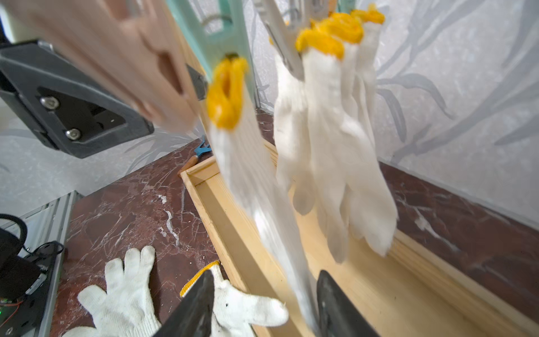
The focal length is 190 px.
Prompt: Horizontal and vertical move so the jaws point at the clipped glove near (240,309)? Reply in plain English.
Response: 31 millimeters left and 171 millimeters down in the gripper's own frame.

